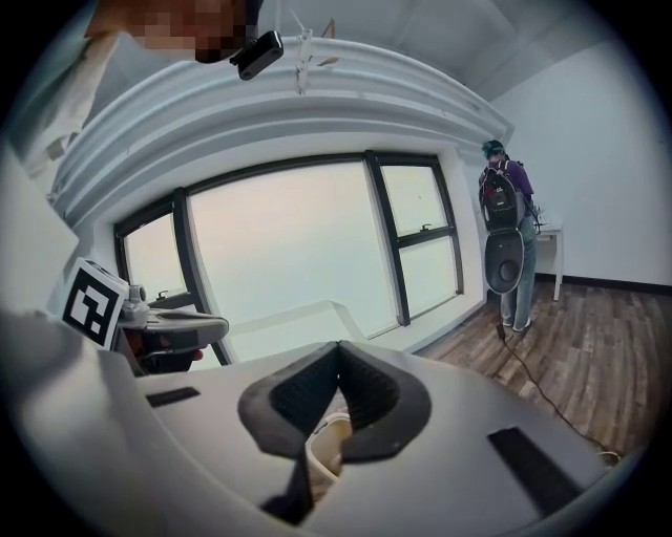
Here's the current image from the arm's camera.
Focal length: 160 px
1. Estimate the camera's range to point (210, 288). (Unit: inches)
43.9 inches.
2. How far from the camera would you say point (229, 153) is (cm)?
82.6 centimetres.
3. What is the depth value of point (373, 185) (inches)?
52.6 inches.
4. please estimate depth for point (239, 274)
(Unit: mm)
1166 millimetres.
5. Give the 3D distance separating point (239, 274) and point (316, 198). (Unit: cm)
89.6 centimetres.
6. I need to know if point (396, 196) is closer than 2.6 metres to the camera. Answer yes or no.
Yes.
